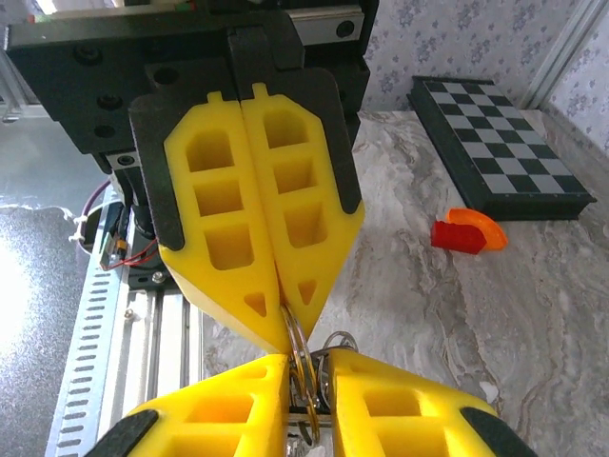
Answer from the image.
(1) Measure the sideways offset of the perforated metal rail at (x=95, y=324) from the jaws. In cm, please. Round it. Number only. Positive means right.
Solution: -22
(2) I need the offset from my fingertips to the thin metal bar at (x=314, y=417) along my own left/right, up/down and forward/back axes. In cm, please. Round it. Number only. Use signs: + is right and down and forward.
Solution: [0, 1, -1]
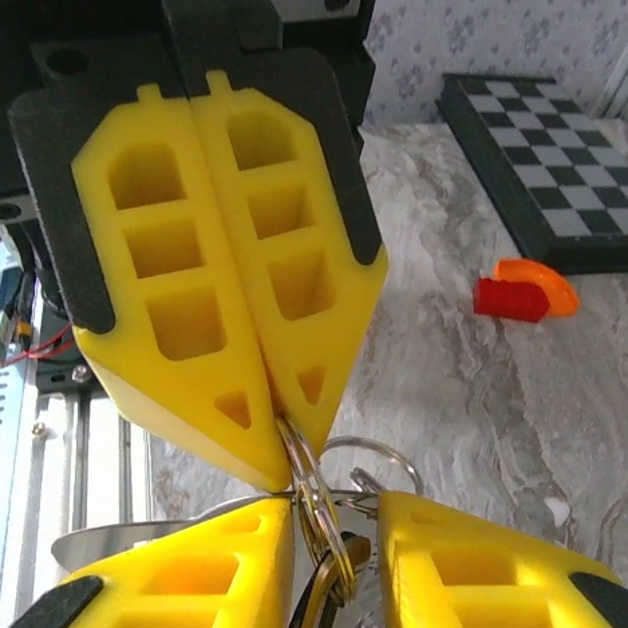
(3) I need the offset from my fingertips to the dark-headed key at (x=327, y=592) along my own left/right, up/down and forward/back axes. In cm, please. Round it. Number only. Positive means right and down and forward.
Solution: [0, 1, -1]
